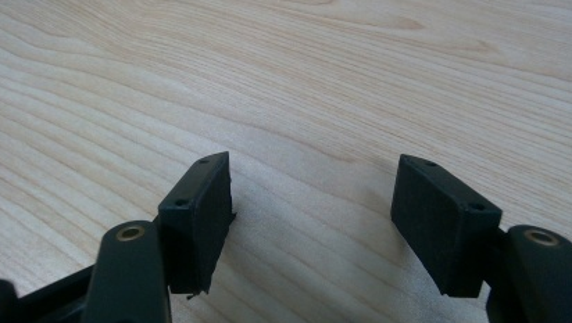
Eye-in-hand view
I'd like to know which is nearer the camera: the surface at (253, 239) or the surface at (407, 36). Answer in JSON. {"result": "surface at (253, 239)"}
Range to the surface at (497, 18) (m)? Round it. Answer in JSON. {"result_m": 0.16}
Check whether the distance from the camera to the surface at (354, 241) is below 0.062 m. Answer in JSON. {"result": false}
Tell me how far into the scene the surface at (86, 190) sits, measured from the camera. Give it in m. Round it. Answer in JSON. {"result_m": 0.11}
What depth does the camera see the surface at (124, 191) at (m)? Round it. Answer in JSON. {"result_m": 0.11}
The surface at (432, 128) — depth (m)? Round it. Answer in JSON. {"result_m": 0.13}
